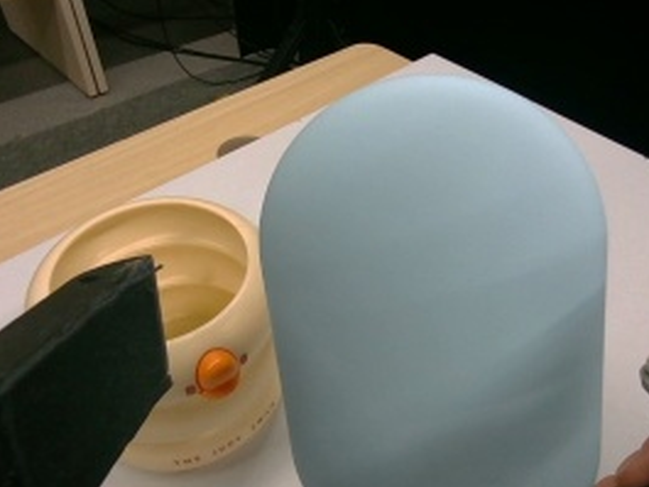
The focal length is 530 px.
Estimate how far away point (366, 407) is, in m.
0.110
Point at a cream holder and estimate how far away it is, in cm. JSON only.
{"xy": [216, 409], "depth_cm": 22.7}
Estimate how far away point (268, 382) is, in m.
0.263
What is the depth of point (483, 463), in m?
0.111
